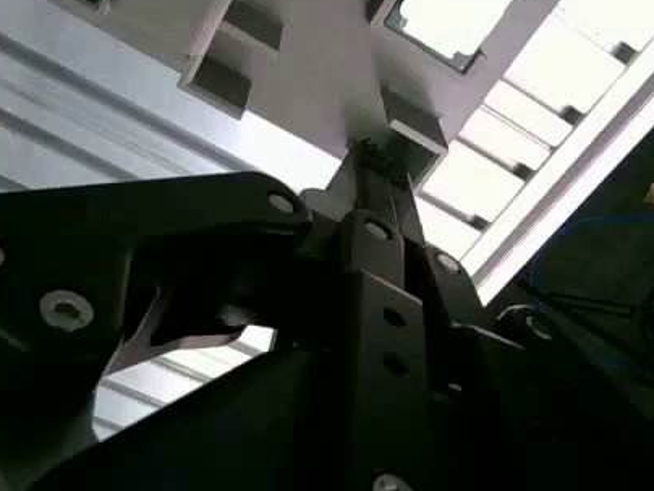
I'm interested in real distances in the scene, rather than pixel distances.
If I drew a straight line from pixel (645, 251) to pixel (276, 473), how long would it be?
1417 mm
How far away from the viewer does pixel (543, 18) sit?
309 mm
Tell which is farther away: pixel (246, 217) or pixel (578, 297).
Pixel (578, 297)
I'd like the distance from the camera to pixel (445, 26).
296 mm
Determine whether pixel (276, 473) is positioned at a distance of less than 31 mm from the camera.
Nope
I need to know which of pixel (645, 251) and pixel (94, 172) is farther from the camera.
Pixel (645, 251)
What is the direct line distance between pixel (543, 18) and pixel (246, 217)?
255 mm
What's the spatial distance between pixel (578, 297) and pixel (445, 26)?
1220 mm
